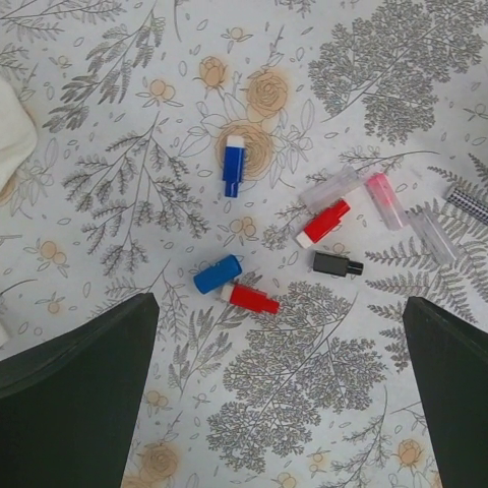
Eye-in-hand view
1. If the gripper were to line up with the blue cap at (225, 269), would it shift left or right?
Left.
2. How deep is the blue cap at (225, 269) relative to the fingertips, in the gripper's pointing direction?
Around 0.097 meters.
